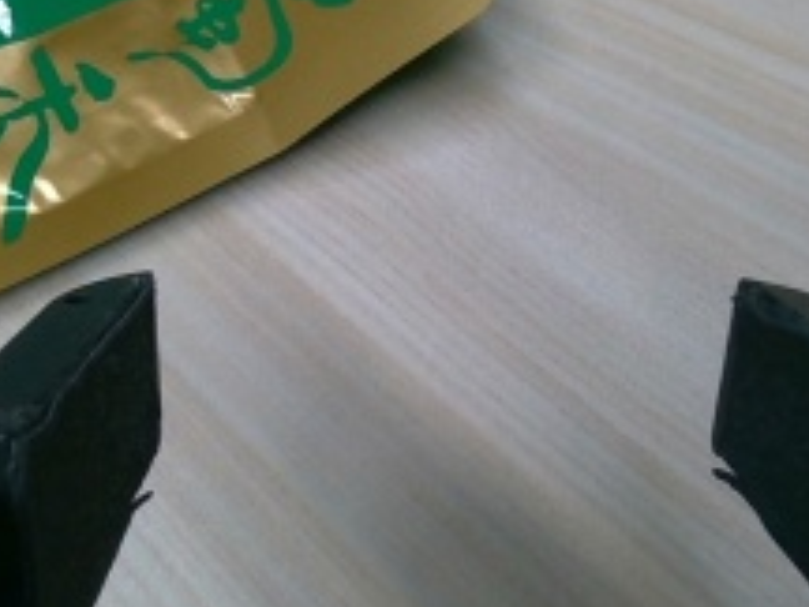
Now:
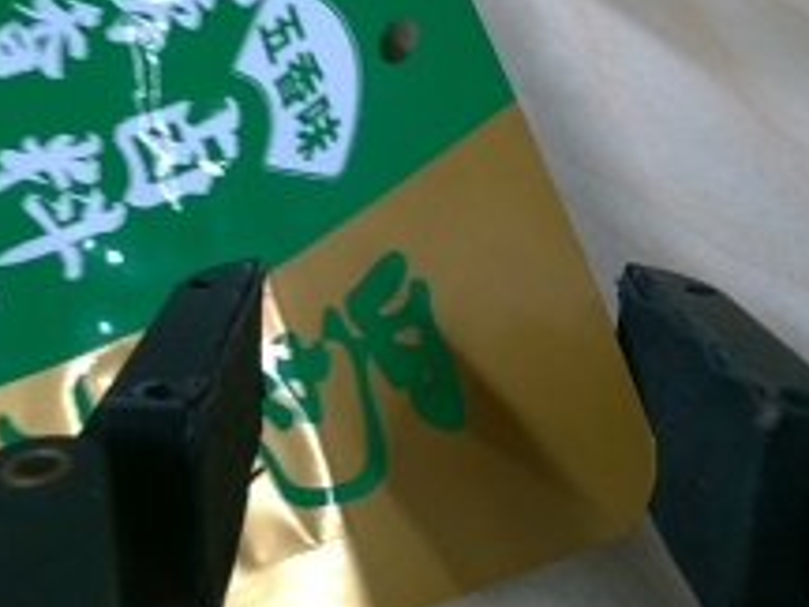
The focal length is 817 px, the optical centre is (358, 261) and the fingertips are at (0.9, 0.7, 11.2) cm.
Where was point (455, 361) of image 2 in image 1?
out of view
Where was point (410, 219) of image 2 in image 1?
out of view
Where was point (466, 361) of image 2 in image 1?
out of view
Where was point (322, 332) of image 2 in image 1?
out of view
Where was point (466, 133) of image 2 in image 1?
out of view
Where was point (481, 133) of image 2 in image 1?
out of view
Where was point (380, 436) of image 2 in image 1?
[286, 28]
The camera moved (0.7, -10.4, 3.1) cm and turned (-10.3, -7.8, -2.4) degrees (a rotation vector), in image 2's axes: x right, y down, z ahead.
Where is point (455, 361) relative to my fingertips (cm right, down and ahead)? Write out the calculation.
Same point in image 1: out of view, so can't triangulate
Depth ≈ 12.4 cm
Right of the camera = (x - centre x) · depth / focal length = (455 - 358) · 12.4 / 817 = 1.5 cm
Down from the camera = (y - centre y) · depth / focal length = (361 - 261) · 12.4 / 817 = 1.5 cm
From the fingertips = (right, down, depth) - fingertips = (1.5, 1.5, 12.4) - (0.9, 0.7, 11.2) = (0.6, 0.8, 1.2) cm
Between the fingers? maybe
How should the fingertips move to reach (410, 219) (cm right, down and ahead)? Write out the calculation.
Same point in image 1: out of view, so can't triangulate
Depth ≈ 13.3 cm
Right of the camera = (x - centre x) · depth / focal length = (410 - 358) · 13.3 / 817 = 0.8 cm
Down from the camera = (y - centre y) · depth / focal length = (219 - 261) · 13.3 / 817 = -0.7 cm
From the fingertips = (right, down, depth) - fingertips = (0.8, -0.7, 13.3) - (0.9, 0.7, 11.2) = (-0.1, -1.4, 2.1) cm
Between the fingers? no
